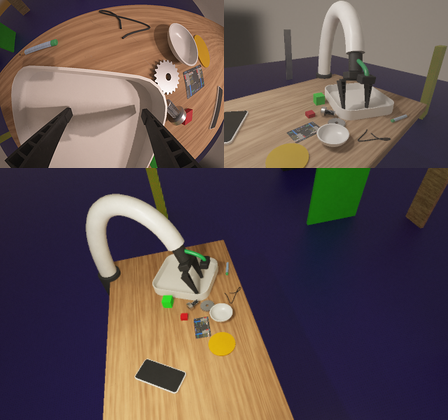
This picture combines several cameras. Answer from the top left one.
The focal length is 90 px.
The estimated depth of the pencil seen at 40,47 from the camera is 9.9 centimetres.
The nearer to the camera, of the bolt seen at 175,113 and the card seen at 193,80, is the bolt.
The image puts the spot at 133,9 at a depth of 12.2 centimetres.
